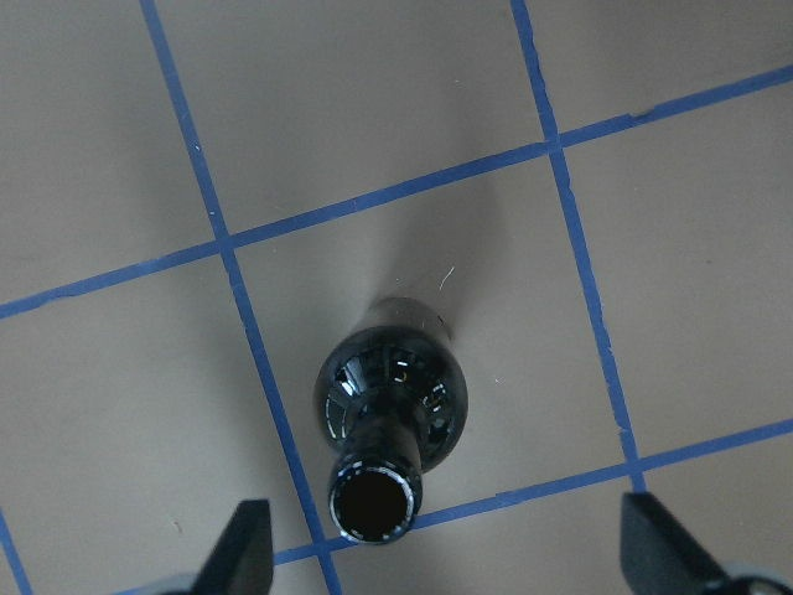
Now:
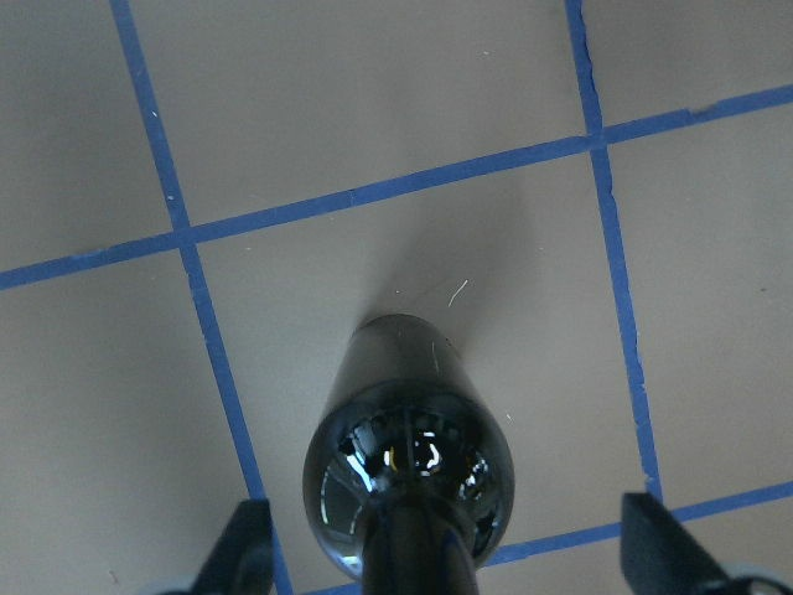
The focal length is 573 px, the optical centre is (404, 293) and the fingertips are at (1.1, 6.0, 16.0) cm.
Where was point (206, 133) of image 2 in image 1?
[237, 159]
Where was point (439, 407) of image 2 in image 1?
[412, 346]
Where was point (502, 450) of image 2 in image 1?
[458, 382]
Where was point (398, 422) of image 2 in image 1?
[378, 354]
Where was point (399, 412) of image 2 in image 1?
[380, 347]
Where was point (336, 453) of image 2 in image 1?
[333, 382]
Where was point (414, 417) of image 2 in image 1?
[392, 352]
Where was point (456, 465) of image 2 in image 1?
[421, 384]
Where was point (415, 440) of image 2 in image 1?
[390, 367]
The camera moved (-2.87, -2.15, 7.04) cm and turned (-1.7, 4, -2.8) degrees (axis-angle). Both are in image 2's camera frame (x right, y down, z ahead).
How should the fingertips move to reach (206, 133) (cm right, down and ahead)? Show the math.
In image 1: (237, 159)
Lens distortion: small
With the camera's turn undone = (237, 159) rotated by (1.7, -4, 2.8) degrees = (199, 128)
Disparity in x = 199 - 206 = -7 px, too small to triangulate
Depth ≈ 31.9 cm
Right of the camera = (x - centre x) · depth / focal length = (206 - 404) · 31.9 / 573 = -11.0 cm
Down from the camera = (y - centre y) · depth / focal length = (133 - 293) · 31.9 / 573 = -8.9 cm
From the fingertips = (right, down, depth) - fingertips = (-11.0, -8.9, 31.9) - (1.1, 6.0, 16.0) = (-12.1, -14.9, 15.9) cm
Is that point where the fingertips would close? no
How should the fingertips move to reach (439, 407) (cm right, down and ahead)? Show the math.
In image 1: (412, 346)
Lens distortion: small
With the camera's turn undone = (412, 346) rotated by (1.7, -4, 2.8) degrees = (370, 328)
Disparity in y = 328 - 407 = -79 px
Pixels from centre = 328 - 293 = 35 px
Depth = (focal length · move down - pixels from centre · move ahead) / disparity = (573 · (-2.15) - 35 · 7.04) / (-79) = (-1231.95 - 246.4) / (-79) = -1478.35 / (-79) = 18.7 cm
Right of the camera = (x - centre x) · depth / focal length = (439 - 404) · 18.7 / 573 = 1.1 cm
Down from the camera = (y - centre y) · depth / focal length = (407 - 293) · 18.7 / 573 = 3.7 cm
From the fingertips = (right, down, depth) - fingertips = (1.1, 3.7, 18.7) - (1.1, 6.0, 16.0) = (0.0, -2.3, 2.7) cm
Is that point where the fingertips would close? no
